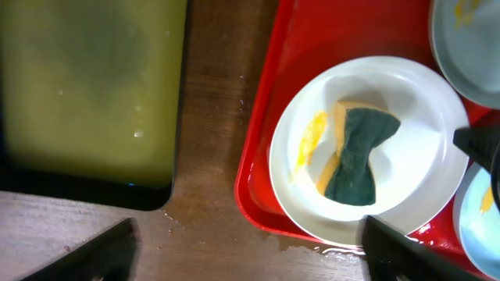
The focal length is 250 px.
If the sponge is the target, is a leftward correction in the camera view the wrong move? Format: JSON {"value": "yes"}
After a horizontal flip of this photo, the sponge would be on which side of the gripper: left or right? Format: JSON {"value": "left"}
